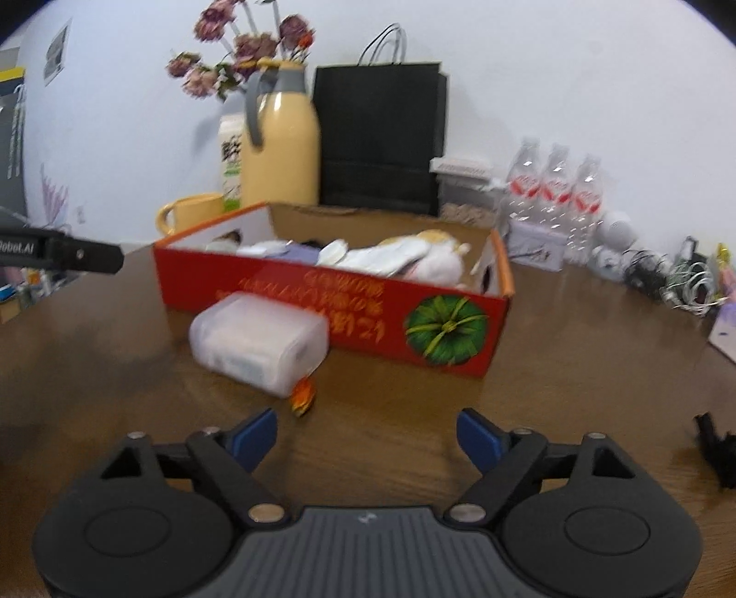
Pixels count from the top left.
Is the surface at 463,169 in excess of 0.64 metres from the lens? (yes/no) no
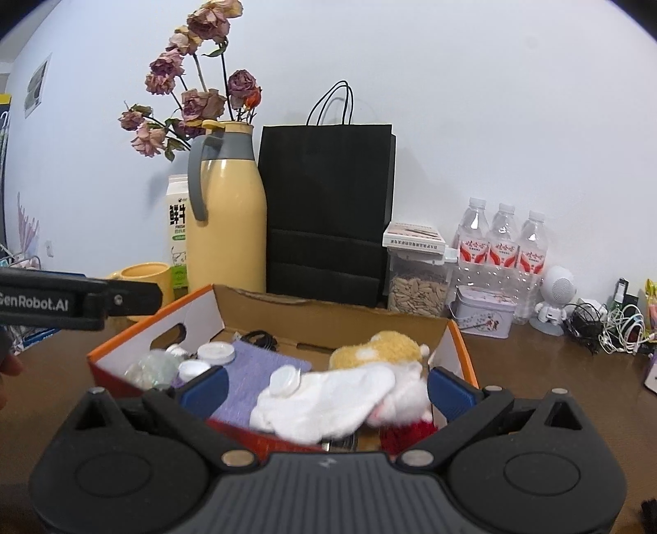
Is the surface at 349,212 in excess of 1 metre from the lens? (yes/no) no
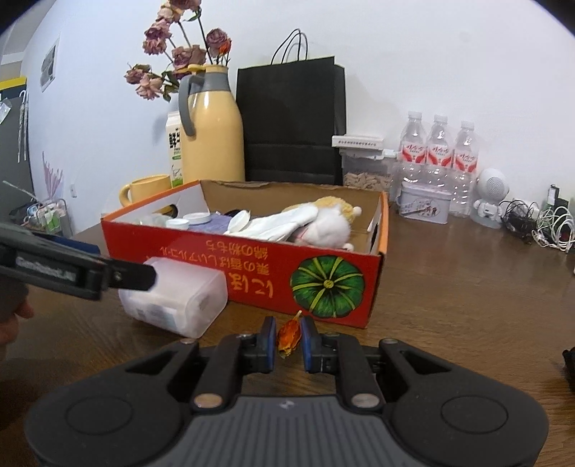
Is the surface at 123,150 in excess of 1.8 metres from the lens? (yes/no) no
